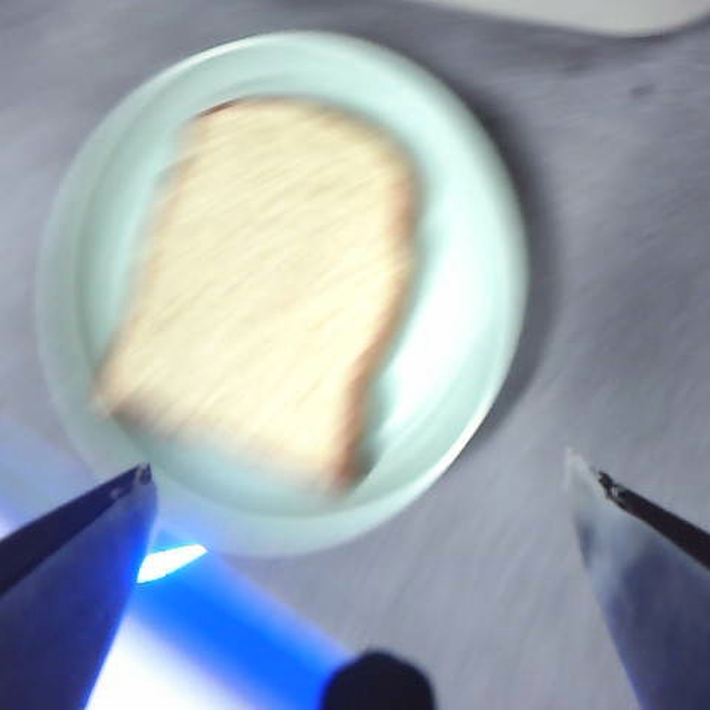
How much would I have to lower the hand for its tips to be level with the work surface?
13.2 centimetres
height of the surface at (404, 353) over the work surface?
0.0 centimetres
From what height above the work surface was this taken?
25.8 centimetres
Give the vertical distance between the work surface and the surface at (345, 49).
2.1 centimetres
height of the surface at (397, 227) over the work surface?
1.8 centimetres
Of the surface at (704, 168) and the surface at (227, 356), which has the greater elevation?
the surface at (227, 356)
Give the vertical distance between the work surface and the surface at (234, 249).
2.0 centimetres
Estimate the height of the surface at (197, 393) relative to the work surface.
2.1 centimetres
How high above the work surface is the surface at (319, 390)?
2.0 centimetres
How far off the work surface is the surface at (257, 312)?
2.0 centimetres
